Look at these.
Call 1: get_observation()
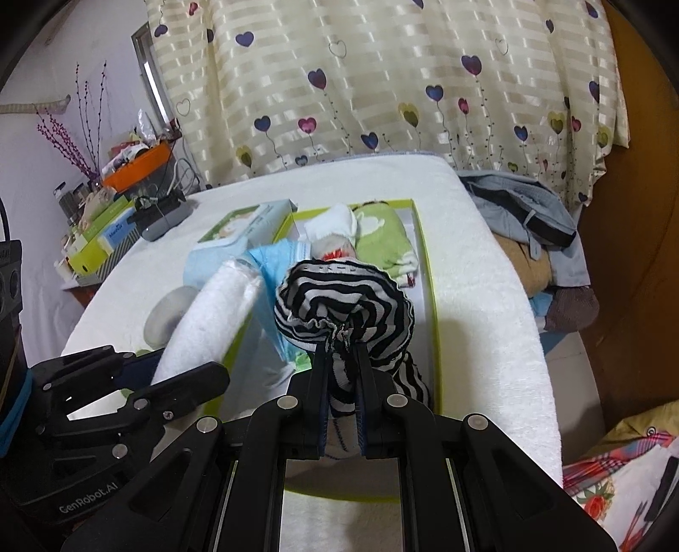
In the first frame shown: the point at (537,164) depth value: 55.7 centimeters
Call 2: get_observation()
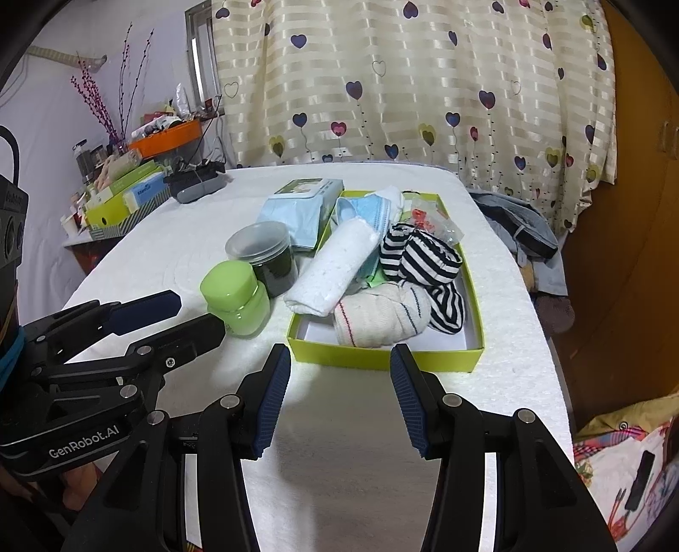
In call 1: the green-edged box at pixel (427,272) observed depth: 19.5 centimeters
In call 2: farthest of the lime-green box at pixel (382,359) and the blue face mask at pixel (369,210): The blue face mask
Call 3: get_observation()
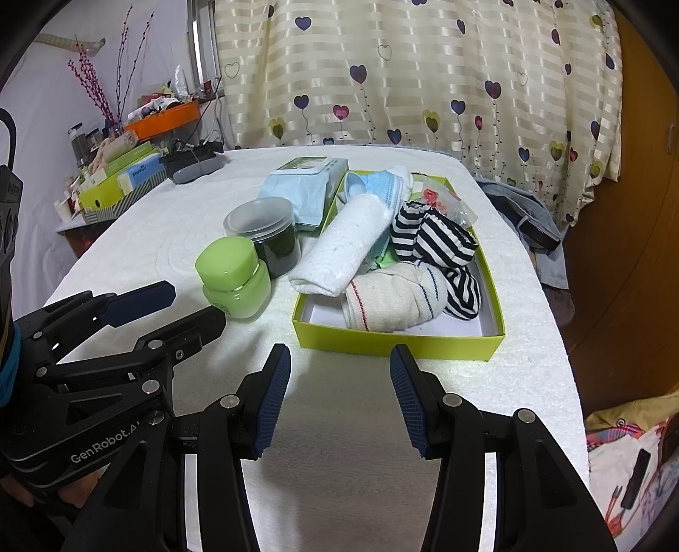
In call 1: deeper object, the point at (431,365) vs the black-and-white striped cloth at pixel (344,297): The point at (431,365)
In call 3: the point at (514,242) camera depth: 27.9 centimeters
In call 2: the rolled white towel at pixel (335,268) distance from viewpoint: 19.7 centimeters
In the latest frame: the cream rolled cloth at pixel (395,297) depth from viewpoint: 16.9 centimeters
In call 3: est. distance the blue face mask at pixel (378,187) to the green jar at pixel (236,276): 14.7 centimeters
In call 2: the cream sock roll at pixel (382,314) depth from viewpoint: 18.7 centimeters
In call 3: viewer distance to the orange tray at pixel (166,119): 59.9 centimeters
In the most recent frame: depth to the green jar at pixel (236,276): 18.5 centimeters
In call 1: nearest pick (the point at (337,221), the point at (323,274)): The point at (323,274)
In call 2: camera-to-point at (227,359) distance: 22.0 centimeters
